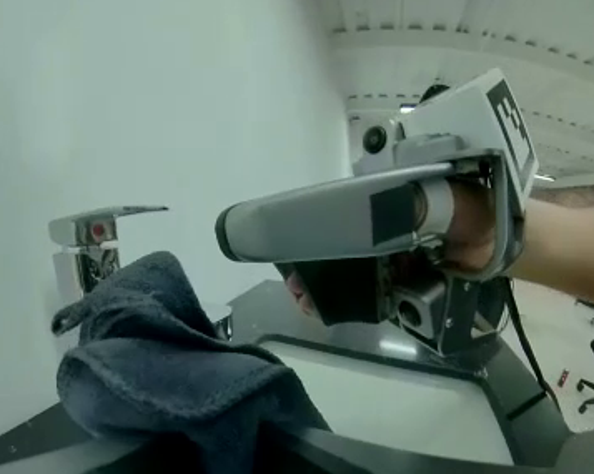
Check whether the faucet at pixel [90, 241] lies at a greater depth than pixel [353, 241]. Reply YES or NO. YES
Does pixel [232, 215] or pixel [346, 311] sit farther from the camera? Pixel [346, 311]
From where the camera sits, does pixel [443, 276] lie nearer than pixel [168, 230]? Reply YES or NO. YES
